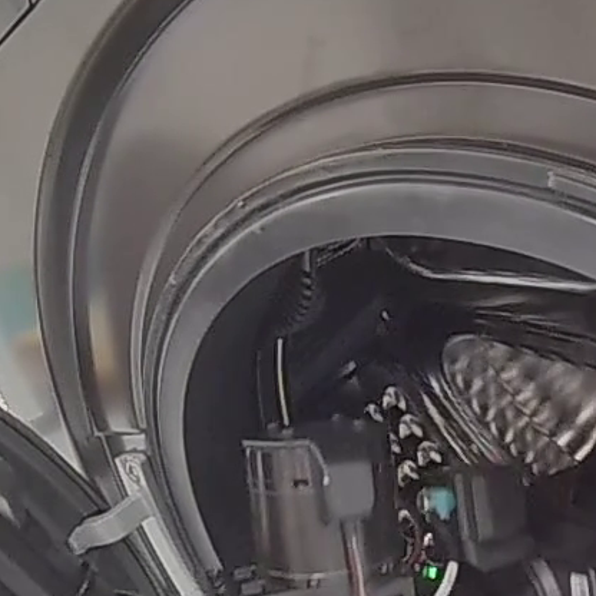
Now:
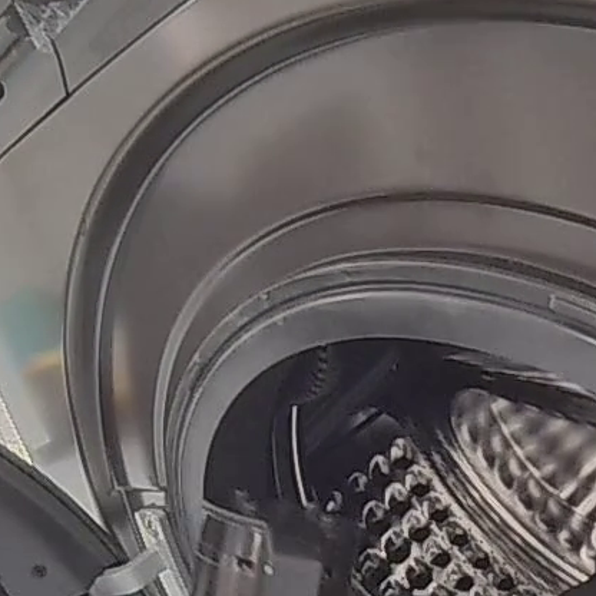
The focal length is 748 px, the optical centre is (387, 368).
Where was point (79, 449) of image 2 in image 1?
[56, 392]
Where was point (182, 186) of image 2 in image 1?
[153, 95]
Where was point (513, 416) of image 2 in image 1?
[507, 360]
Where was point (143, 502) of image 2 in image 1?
[124, 446]
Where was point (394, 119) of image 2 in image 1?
out of view
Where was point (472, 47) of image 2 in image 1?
out of view
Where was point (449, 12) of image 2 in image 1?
out of view
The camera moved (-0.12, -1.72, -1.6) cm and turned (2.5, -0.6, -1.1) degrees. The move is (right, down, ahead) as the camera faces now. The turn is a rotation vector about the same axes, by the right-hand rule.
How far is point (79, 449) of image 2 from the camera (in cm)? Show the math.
In image 1: (56, 392)
Lens distortion: too large to triangulate
Estimated depth ≈ 36.9 cm
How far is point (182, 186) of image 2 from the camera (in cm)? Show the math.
In image 1: (153, 95)
Lens distortion: too large to triangulate
Estimated depth ≈ 24.1 cm
